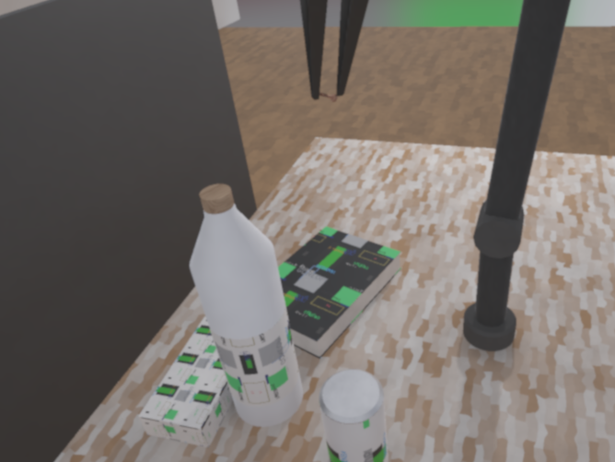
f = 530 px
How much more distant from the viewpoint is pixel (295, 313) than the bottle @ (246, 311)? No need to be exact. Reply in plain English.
by 8 inches
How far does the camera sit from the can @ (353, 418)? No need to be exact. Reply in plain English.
I'd estimate 20 inches.
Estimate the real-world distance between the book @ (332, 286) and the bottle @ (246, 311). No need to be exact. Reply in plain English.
Looks like 11 inches.
